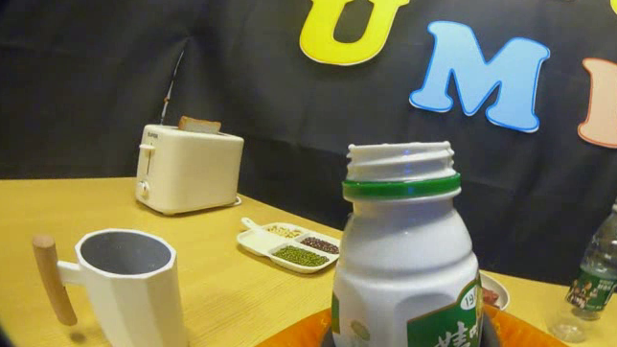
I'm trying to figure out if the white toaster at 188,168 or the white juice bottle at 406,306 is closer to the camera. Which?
the white juice bottle

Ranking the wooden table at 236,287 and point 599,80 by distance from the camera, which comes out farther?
point 599,80

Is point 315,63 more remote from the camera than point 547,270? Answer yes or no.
yes

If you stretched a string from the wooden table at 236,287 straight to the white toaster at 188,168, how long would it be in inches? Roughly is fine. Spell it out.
thirteen inches

